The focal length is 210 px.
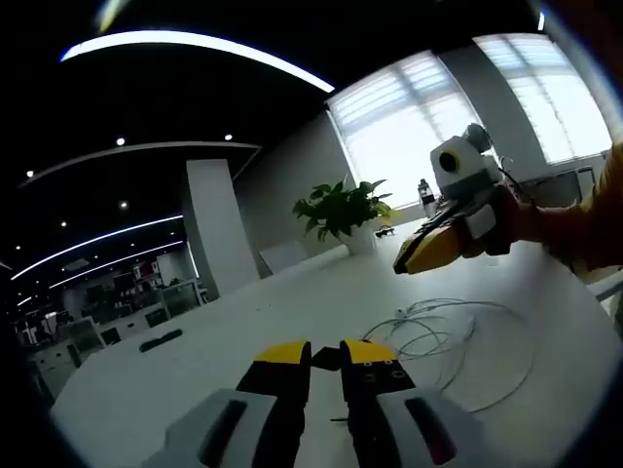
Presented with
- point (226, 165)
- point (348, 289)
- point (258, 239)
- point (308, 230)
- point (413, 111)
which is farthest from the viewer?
point (258, 239)

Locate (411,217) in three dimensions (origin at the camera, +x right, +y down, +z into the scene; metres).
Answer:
(0.985, -0.325, 2.107)

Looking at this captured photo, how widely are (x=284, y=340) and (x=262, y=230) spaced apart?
3603 mm

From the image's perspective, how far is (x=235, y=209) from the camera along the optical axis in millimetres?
2819

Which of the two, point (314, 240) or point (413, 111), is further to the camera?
point (314, 240)

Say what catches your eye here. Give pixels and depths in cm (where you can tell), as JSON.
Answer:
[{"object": "white earphones", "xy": [472, 329], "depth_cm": 15.0}, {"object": "Velcro strap", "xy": [327, 360], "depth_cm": 20.1}, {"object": "white table", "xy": [292, 301]}]

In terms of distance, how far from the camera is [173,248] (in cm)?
453.8

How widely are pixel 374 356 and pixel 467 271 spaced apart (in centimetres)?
29.6

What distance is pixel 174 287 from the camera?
1630 millimetres

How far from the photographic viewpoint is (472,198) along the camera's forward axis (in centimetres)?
18.0

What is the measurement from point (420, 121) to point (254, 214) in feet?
10.419

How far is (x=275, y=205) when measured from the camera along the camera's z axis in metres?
3.337

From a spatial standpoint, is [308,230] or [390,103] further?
[390,103]

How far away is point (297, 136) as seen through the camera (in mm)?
2757

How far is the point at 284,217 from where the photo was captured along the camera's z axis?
3272 millimetres

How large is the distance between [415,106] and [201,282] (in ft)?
12.080

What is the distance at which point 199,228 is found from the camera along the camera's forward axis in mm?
2344

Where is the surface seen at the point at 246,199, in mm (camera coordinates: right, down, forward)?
(-1490, -950, 3811)
